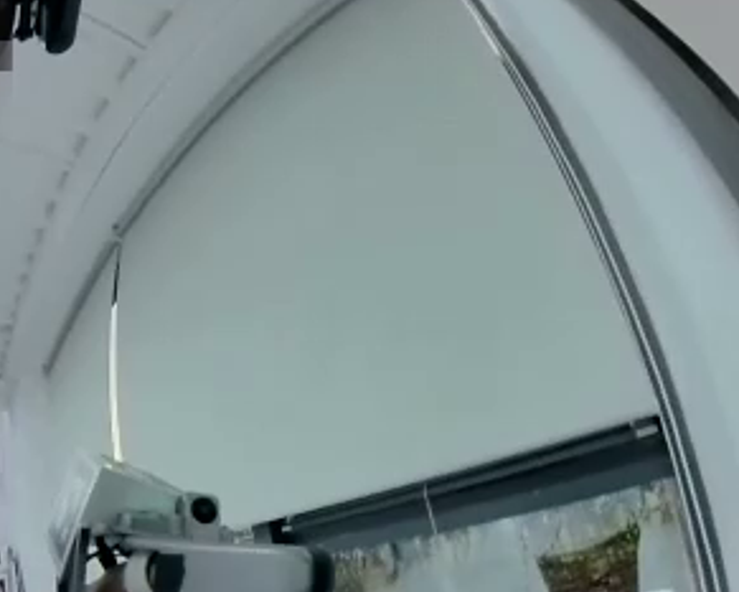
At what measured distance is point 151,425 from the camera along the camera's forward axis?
119.5cm

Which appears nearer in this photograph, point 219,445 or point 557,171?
point 557,171

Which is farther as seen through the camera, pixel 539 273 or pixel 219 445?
pixel 219 445

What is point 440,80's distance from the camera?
832 millimetres

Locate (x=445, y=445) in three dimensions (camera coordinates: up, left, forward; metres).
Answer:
(-0.236, -0.117, 0.571)

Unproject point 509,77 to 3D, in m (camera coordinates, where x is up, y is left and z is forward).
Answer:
(0.446, -0.247, 0.729)

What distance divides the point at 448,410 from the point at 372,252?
1.141 feet

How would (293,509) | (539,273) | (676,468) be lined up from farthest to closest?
(293,509), (539,273), (676,468)

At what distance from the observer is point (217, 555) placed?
130mm

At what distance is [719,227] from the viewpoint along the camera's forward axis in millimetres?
252

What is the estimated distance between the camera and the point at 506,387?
21.25 inches

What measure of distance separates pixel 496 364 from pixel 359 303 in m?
0.304

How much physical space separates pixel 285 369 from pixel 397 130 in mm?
559

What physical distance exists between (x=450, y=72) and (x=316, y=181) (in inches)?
14.98

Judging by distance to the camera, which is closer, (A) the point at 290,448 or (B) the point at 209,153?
(A) the point at 290,448

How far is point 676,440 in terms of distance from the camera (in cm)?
38.5

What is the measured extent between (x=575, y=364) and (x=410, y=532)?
438 mm

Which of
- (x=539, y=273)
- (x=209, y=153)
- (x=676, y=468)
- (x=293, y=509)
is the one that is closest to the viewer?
(x=676, y=468)

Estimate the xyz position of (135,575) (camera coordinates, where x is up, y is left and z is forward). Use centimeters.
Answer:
(-11.7, 11.9, 14.2)

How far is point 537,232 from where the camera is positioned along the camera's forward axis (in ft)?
1.927

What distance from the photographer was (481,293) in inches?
24.09

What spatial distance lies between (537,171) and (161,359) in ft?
3.907

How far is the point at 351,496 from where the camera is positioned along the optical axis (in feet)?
2.147
